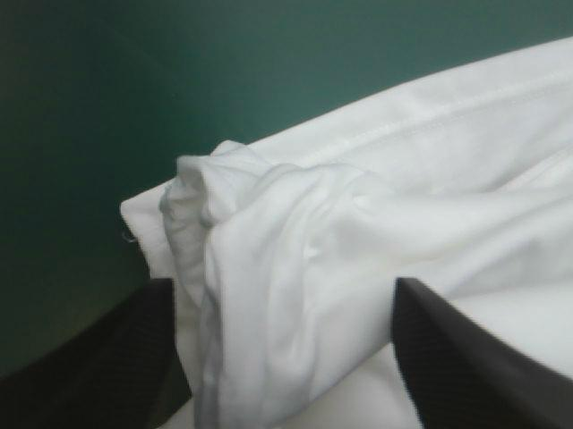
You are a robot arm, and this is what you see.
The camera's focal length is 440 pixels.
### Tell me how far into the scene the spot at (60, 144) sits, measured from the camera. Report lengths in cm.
18.7 cm

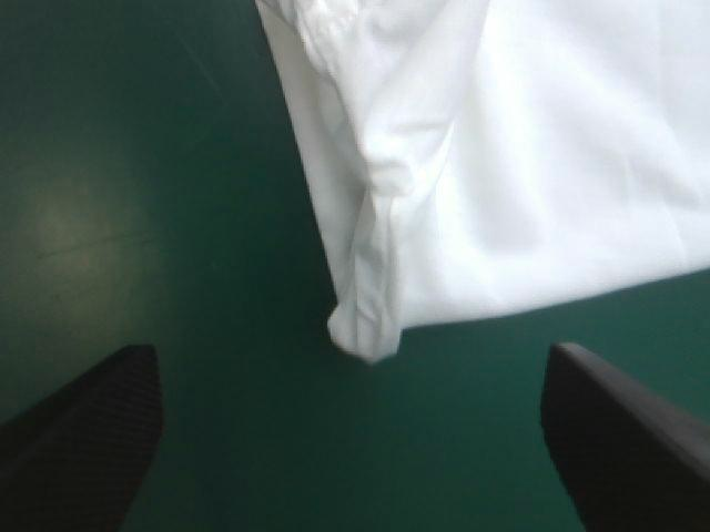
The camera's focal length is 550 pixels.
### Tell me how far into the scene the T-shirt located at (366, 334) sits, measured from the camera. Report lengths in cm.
17.2 cm

